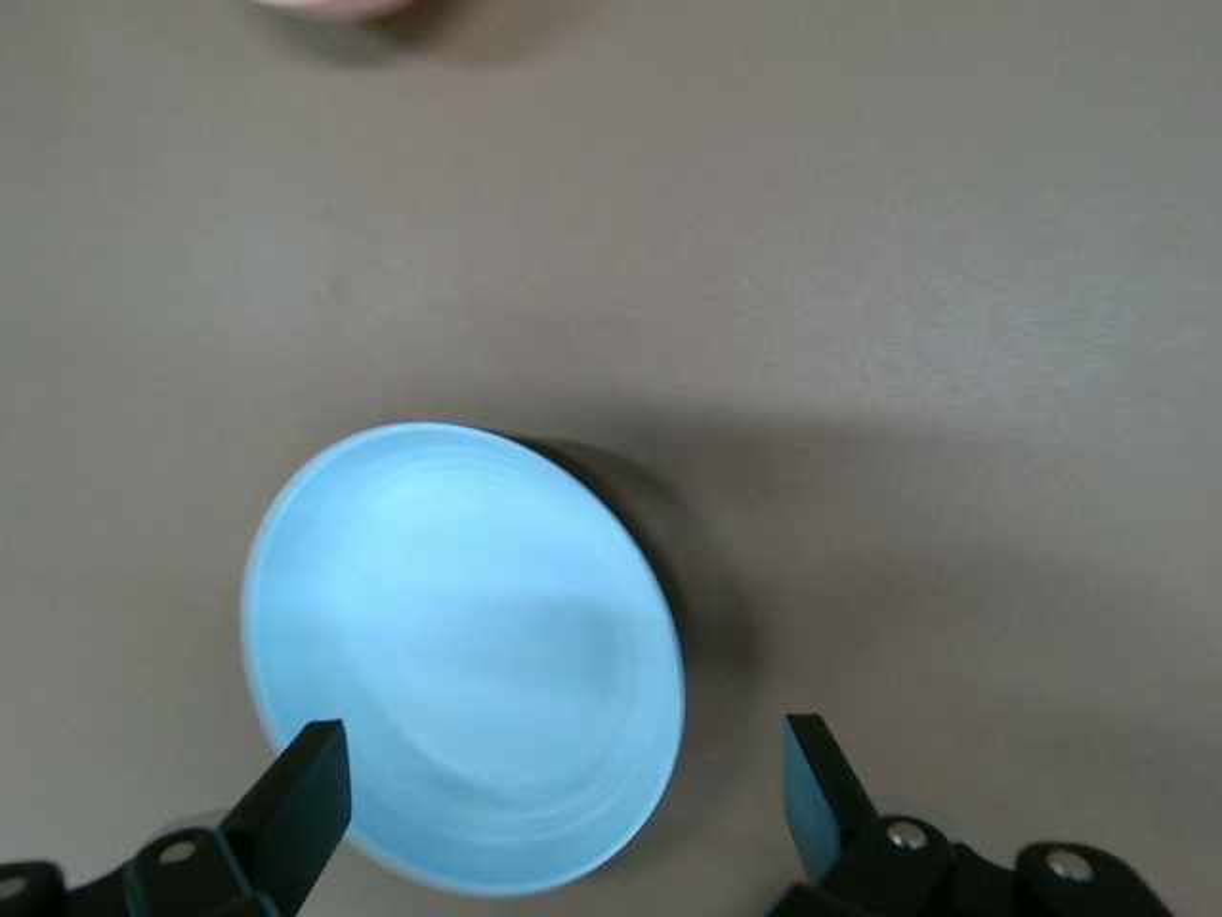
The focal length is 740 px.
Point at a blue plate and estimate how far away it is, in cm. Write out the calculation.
Pixel: (463, 656)
Endpoints: (307, 465), (622, 847)
Apparent size = sqrt((622 - 307)^2 + (847 - 465)^2) = 495 px
Physical size ≈ 19.8 cm
Depth = focal length * physical size / apparent size = 740 * 19.8 / 495 = 29.6 cm
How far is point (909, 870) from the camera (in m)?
0.096
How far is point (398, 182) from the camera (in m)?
0.318
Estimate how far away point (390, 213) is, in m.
0.320
